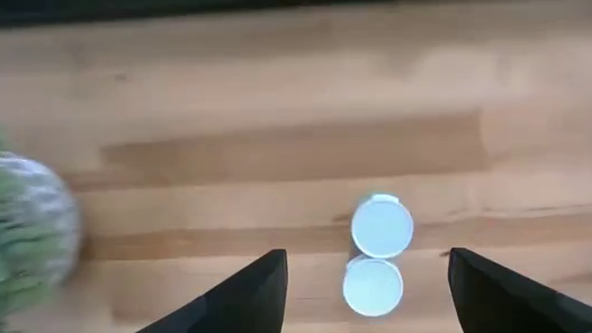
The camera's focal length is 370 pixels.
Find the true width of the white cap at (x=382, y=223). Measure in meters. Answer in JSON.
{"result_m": 0.026}
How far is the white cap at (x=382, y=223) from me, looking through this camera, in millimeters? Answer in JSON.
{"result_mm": 156}
